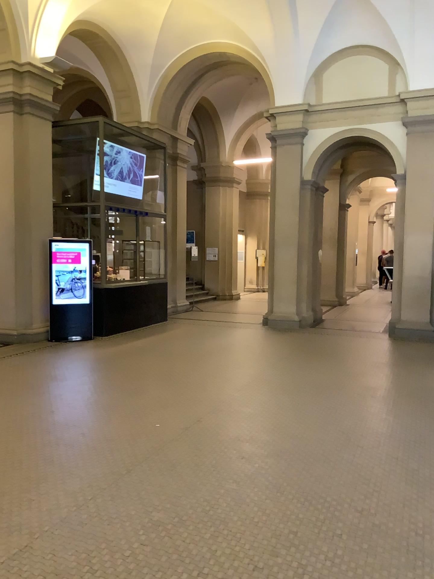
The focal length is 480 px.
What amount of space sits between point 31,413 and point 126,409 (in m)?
0.88

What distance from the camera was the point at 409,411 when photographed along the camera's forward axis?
464cm

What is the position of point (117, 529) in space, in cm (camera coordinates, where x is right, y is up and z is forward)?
(-56, -140, 274)

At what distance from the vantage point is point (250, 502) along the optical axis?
10.0 feet

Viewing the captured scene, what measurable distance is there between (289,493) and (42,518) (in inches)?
60.6

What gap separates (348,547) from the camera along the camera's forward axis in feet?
8.54

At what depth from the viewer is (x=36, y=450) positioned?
376cm

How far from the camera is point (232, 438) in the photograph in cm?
404

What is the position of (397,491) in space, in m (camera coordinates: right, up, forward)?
(1.22, -1.39, 3.22)

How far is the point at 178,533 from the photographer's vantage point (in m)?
2.71

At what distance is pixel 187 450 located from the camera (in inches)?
150

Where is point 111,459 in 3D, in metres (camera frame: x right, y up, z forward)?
(-0.79, -1.33, 3.62)

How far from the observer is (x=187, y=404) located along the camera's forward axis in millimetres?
4855

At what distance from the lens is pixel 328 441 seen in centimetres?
401
